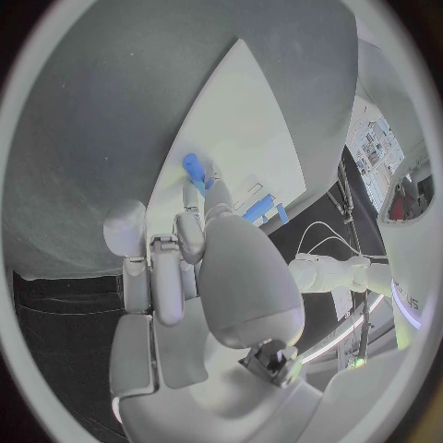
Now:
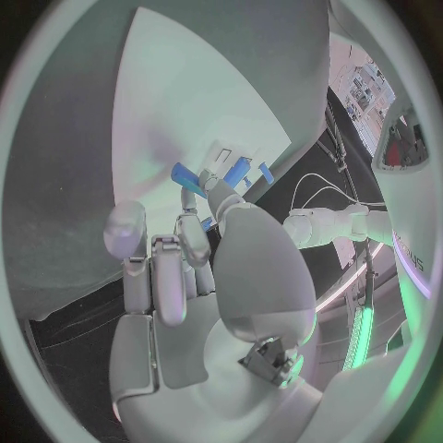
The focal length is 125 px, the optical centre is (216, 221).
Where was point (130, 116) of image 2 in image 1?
[202, 127]
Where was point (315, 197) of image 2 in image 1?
[321, 244]
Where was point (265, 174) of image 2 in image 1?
[280, 213]
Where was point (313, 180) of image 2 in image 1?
[320, 228]
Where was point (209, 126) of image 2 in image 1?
[253, 161]
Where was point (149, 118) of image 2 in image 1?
[215, 136]
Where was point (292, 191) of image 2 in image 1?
[300, 235]
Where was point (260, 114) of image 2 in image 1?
[290, 161]
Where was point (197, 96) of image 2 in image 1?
[253, 133]
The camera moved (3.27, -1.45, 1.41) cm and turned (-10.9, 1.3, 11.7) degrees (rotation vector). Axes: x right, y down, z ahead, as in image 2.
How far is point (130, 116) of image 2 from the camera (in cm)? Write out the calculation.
Match in image 1: (202, 127)
Lens distortion: too large to triangulate
Depth by eye ~ 6.2 cm
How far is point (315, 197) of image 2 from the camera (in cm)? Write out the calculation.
Match in image 1: (321, 244)
Lens distortion: too large to triangulate
Depth by eye ~ 59.6 cm
